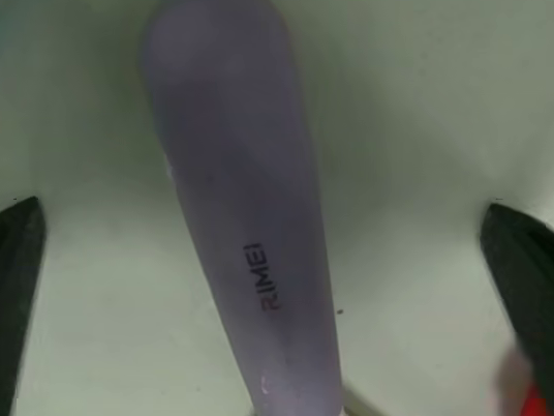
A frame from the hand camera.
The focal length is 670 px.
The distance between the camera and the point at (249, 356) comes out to 119 mm.
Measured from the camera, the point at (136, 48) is 113 mm away.
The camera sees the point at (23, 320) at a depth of 103 mm.
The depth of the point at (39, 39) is 110 mm.
